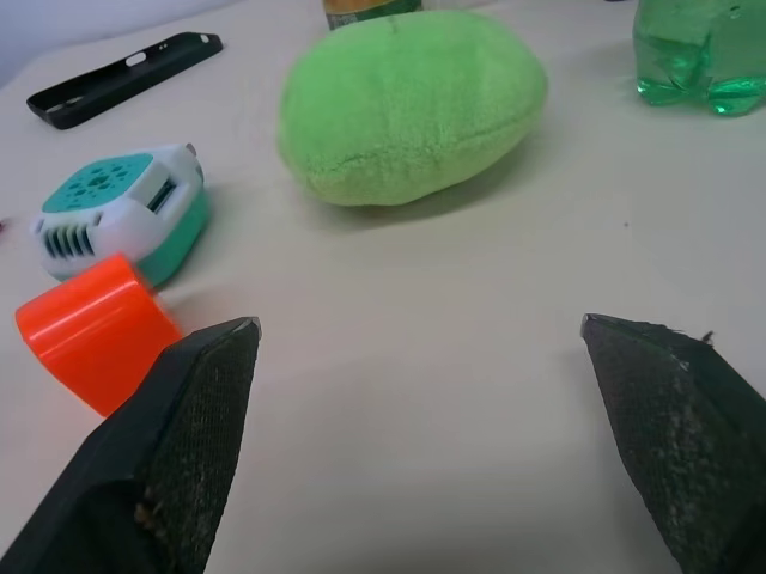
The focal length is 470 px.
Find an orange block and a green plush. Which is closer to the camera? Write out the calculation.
Orange block: at (90, 339), depth ≈ 13.8 cm
Green plush: at (413, 103), depth ≈ 16.2 cm
Compare the depths: 13.8 < 16.2
Closer to the camera: orange block
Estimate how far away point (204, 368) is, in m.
0.07
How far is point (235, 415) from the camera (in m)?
0.09
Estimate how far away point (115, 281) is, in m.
0.14
